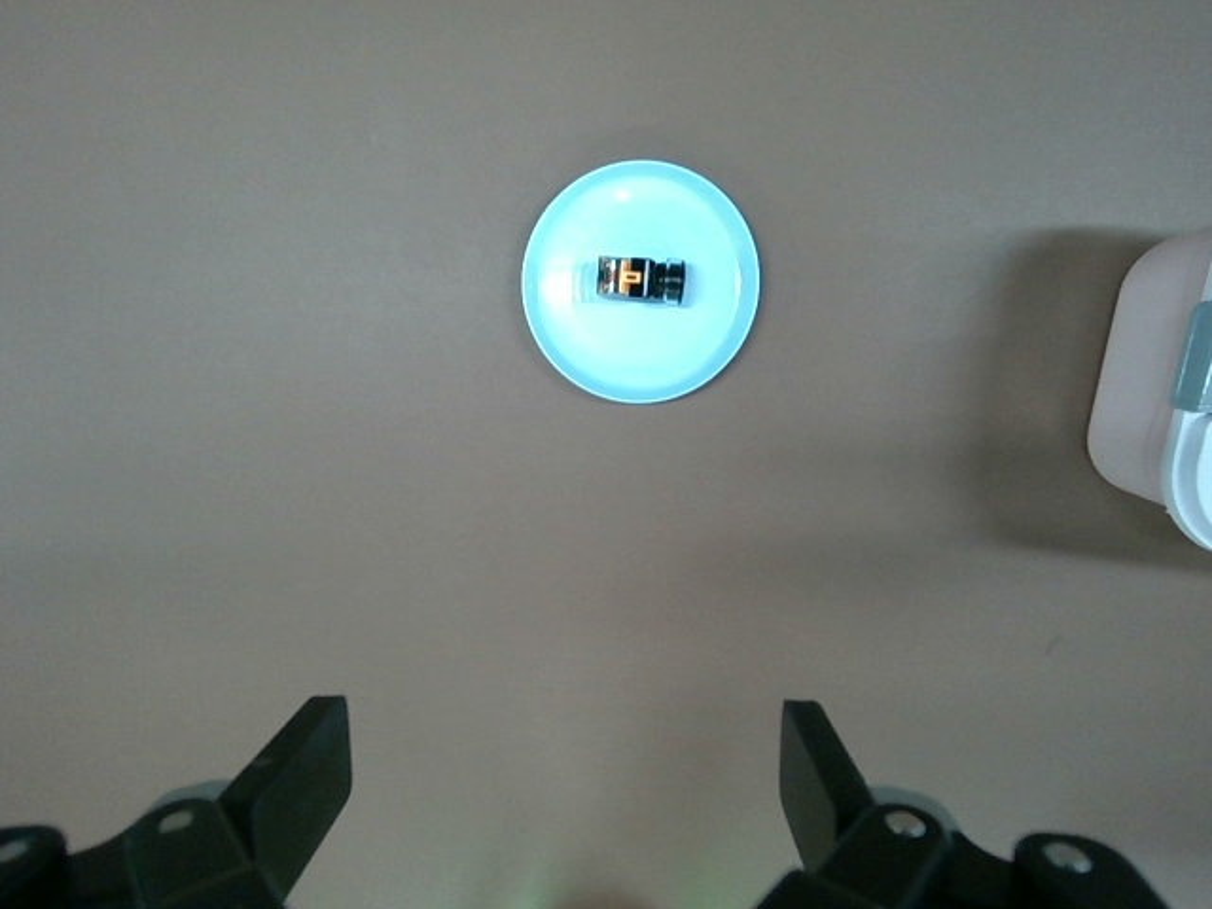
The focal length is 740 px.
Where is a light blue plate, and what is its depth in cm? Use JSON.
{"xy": [629, 351], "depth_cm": 59.1}
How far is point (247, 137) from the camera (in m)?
0.589
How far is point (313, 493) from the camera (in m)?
0.633
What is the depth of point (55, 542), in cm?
65.5
